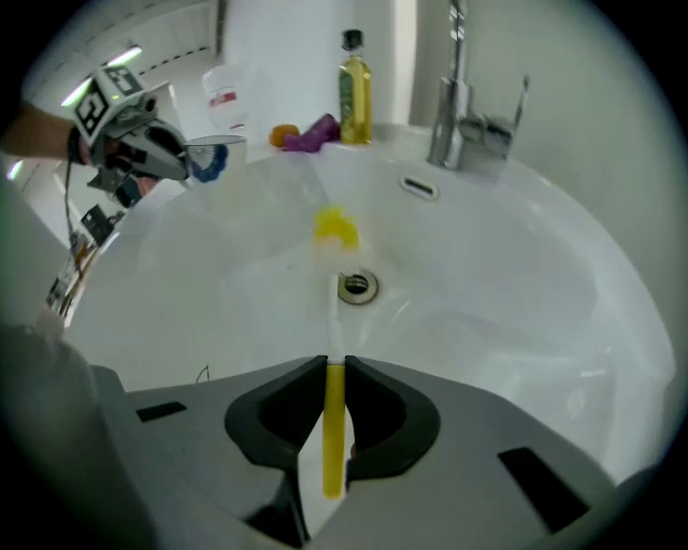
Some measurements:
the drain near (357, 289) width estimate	5.4 centimetres.
